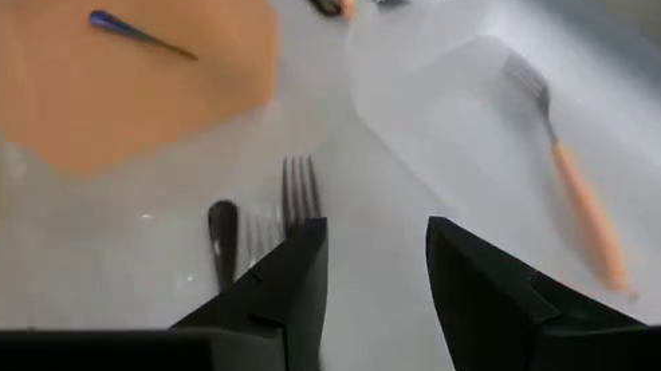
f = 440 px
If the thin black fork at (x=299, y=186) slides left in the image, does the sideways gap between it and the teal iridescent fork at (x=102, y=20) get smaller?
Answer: yes
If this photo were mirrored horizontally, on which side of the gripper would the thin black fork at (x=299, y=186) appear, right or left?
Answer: right
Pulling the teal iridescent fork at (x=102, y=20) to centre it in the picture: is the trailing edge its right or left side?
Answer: left
